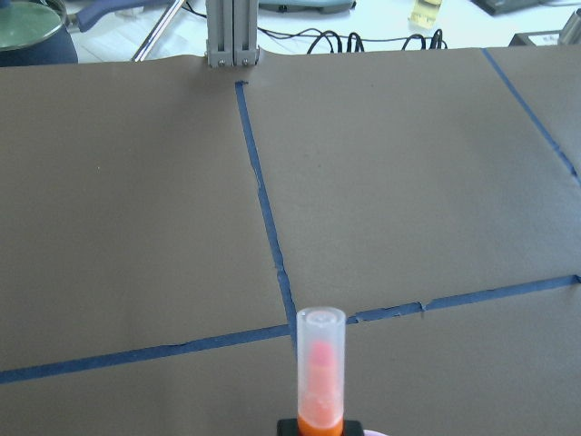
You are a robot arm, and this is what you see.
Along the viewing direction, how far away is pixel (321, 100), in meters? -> 0.561
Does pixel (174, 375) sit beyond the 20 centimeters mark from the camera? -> yes
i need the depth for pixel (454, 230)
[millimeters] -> 457
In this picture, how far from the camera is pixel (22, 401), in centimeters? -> 31.9
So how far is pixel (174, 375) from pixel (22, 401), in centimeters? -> 11.3
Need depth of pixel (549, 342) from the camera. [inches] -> 15.4
